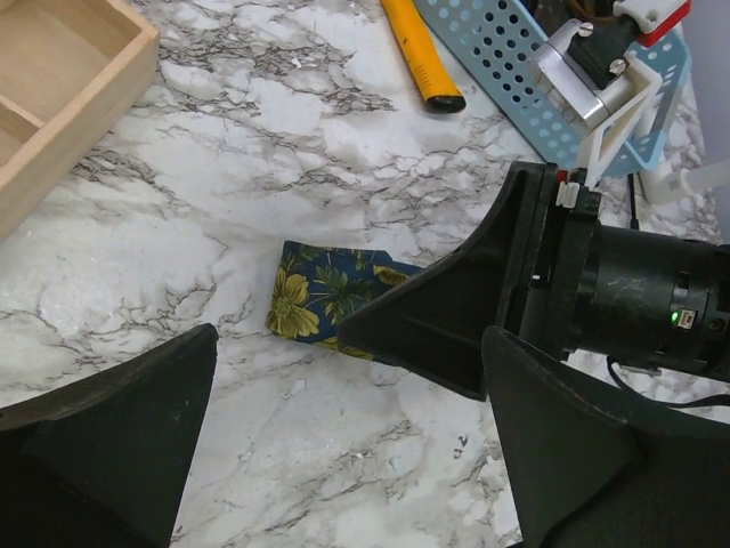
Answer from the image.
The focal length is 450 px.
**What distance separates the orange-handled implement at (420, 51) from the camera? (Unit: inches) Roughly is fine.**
15 inches

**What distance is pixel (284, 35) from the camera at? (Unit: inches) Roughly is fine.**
14 inches

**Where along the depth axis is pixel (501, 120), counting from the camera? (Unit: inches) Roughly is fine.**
18 inches

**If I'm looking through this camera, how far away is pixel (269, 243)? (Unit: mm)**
312 millimetres

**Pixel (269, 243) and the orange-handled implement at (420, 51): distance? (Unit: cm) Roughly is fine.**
22 centimetres

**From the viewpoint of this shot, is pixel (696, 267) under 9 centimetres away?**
no

